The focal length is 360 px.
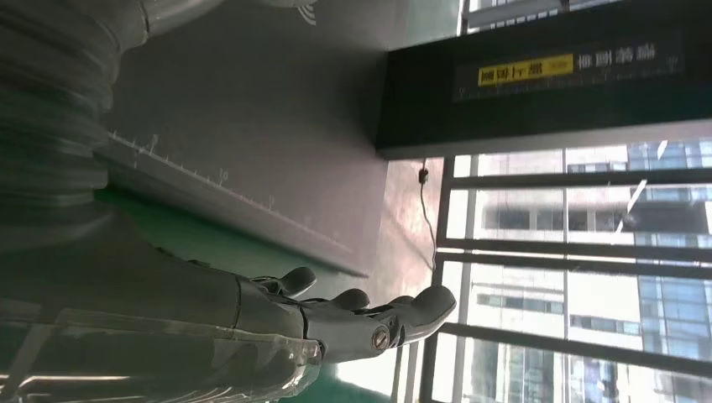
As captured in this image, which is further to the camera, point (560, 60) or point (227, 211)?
point (560, 60)

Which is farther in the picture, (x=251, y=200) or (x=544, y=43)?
(x=544, y=43)

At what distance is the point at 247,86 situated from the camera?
0.824 ft

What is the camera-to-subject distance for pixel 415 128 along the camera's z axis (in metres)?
0.415

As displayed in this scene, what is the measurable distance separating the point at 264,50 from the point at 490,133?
238 millimetres

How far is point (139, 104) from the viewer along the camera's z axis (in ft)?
0.609

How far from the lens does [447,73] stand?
16.48 inches

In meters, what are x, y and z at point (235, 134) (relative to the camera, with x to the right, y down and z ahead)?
(-0.080, -0.048, 0.242)

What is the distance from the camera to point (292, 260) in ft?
1.131

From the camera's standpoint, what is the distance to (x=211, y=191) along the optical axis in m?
0.225

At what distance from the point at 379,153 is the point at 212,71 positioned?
0.803ft

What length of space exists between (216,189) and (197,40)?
0.090m

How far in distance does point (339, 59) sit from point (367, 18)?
0.088m

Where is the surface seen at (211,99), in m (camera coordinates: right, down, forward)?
(-0.089, -0.067, 0.224)

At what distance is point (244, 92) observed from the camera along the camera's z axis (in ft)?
0.817

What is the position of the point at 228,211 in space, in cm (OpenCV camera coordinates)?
(-8.3, 0.3, 23.7)

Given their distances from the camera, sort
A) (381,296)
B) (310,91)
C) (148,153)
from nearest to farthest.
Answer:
(148,153) < (310,91) < (381,296)

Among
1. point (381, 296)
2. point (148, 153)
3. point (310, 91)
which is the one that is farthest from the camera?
point (381, 296)

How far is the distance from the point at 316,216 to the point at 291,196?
0.039 meters

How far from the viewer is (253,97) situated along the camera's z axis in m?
0.257

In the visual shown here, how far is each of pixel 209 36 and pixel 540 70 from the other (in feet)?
1.050

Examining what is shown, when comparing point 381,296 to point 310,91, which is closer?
point 310,91

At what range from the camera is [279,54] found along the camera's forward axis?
0.280 meters
